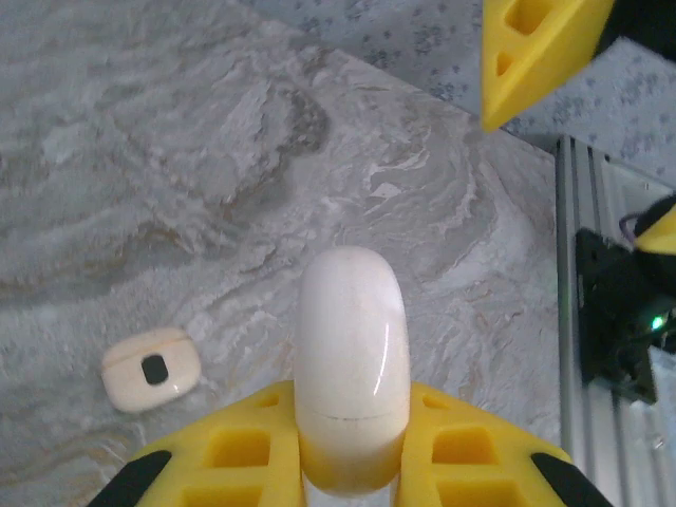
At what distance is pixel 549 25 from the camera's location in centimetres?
11.7

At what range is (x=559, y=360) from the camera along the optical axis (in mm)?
371

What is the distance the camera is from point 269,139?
1.382 ft

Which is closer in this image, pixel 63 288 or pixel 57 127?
pixel 63 288

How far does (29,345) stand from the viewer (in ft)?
0.823

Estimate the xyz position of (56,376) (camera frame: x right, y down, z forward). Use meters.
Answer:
(-0.168, 0.074, 0.246)

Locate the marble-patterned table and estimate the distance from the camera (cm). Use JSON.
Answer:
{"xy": [158, 158], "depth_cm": 36.4}

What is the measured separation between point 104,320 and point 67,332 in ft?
0.071

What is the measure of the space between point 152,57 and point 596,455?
55.9 cm

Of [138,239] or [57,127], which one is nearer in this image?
[138,239]

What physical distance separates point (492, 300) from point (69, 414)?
0.340 metres

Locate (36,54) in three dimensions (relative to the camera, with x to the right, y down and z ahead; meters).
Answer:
(-0.286, -0.190, 0.391)

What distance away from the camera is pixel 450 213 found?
0.440 meters

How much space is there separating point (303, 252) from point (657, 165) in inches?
22.86

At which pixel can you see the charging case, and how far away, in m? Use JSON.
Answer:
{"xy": [151, 371], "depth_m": 0.240}

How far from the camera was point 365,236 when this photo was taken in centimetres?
38.5

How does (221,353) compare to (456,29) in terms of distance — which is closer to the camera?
(221,353)

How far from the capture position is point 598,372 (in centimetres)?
36.3

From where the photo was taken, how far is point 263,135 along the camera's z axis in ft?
1.383
